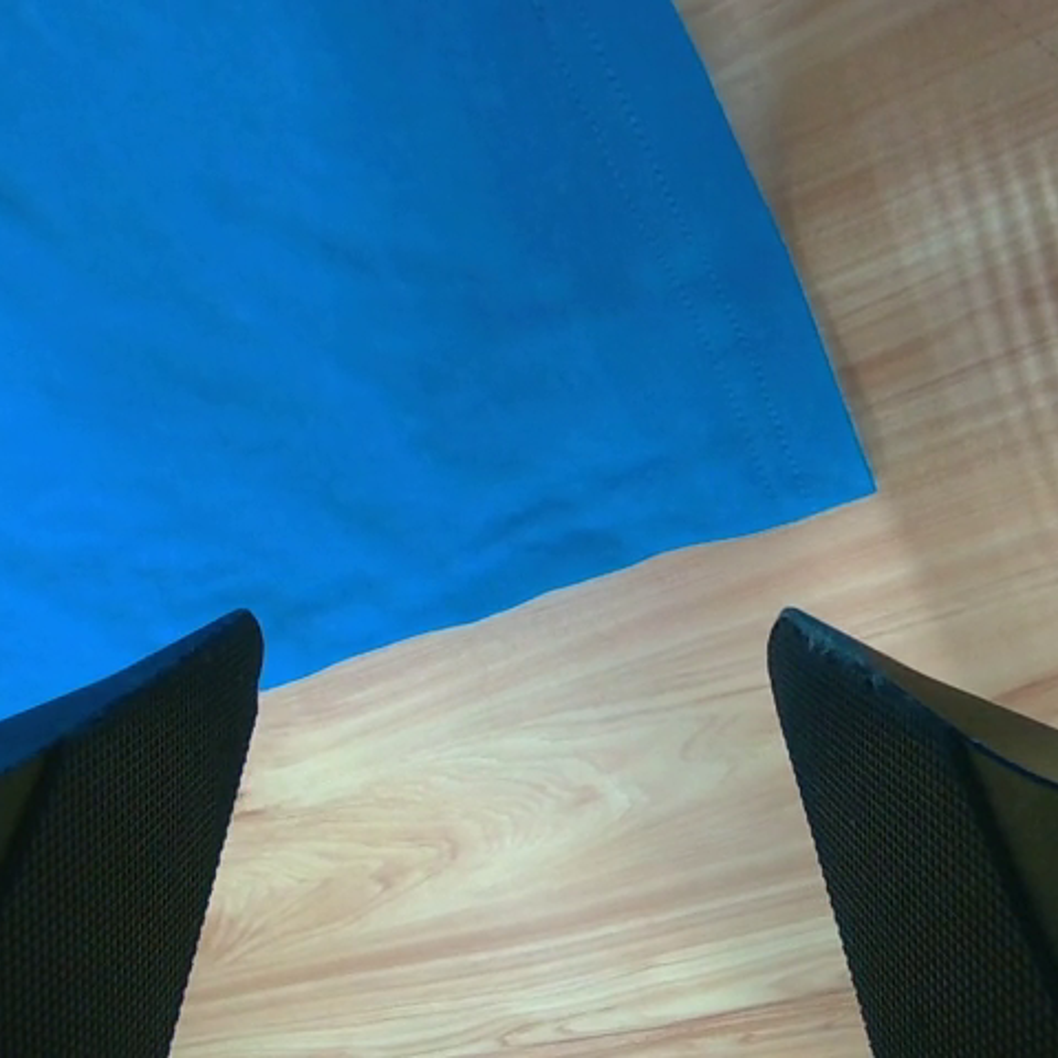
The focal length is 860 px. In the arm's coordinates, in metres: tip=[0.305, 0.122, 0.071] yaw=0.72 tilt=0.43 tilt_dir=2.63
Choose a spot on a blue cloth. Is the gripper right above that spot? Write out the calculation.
Blue cloth: pixel (364, 320)
Where the gripper would land: (556, 509)
Error right in the picture ≈ -0.042 m
Error up in the picture ≈ 0.043 m
Picture right, in the arm's axes = (cos(yaw), sin(yaw)) = (cos(0.72), sin(0.72)) = (0.752, 0.659)
Picture up, in the arm's axes = (-sin(yaw), cos(yaw)) = (-0.659, 0.752)
Move = error right · picture right + error up · picture up = -0.042 · (0.752, 0.659) + 0.043 · (-0.659, 0.752) = (-0.060, 0.005) m
New position = tip + move = (0.305, 0.122) + (-0.060, 0.005) = (0.245, 0.127) m
Length of the move = √((-0.060)² + 0.005²) = 0.060 m
Lined up (within 0.02 m)? 0.060 ≥ 0.02, so no
